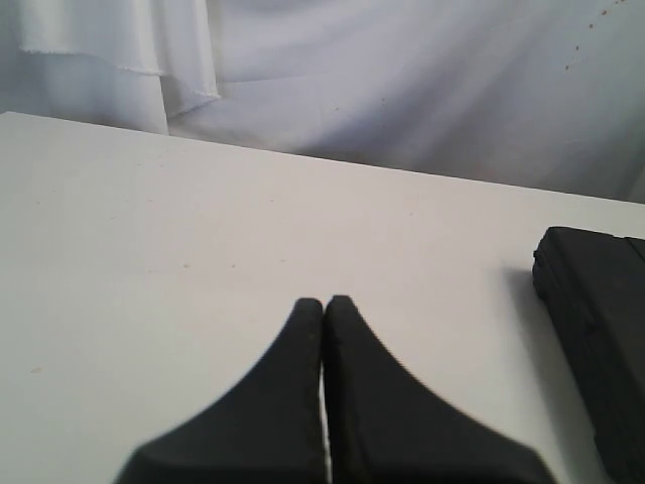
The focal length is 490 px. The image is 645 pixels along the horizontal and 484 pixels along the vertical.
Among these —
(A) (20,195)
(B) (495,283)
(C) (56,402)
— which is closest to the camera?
(C) (56,402)

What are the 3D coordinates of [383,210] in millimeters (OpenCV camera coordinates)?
(74, -11, 586)

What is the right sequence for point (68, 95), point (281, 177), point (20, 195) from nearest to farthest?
point (20, 195)
point (281, 177)
point (68, 95)

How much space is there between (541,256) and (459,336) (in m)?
0.125

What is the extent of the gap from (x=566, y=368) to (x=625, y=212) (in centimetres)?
35.0

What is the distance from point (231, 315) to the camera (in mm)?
402

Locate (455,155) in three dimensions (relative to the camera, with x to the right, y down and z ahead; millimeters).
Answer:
(233, -111, 861)

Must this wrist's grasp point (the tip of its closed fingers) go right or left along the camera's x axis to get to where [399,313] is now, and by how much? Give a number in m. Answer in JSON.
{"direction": "right", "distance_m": 0.066}

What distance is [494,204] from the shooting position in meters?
0.629

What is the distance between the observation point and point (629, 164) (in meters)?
0.852

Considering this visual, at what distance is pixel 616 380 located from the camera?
31.9cm

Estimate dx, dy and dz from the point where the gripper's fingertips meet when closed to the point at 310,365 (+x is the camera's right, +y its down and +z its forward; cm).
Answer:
(-0.3, -0.7, -3.5)

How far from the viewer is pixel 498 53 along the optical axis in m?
0.776

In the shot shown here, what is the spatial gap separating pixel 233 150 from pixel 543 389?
0.488 m

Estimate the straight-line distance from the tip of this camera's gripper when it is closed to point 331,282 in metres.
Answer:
0.334

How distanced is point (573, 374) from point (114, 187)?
0.491 m

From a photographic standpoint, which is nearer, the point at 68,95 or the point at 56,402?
the point at 56,402

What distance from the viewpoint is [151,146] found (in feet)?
2.221

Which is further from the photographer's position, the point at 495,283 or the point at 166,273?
the point at 495,283

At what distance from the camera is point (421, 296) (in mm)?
448

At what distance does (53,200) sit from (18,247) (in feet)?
0.297

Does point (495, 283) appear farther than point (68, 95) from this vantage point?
No

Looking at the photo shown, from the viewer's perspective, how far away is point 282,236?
0.513 metres

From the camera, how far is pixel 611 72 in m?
0.782

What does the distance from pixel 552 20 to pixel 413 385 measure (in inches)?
32.23

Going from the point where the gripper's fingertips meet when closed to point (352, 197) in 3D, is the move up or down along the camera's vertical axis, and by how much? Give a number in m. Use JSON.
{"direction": "up", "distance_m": 0.059}

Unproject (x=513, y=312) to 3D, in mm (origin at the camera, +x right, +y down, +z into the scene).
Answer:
(171, 82, 442)
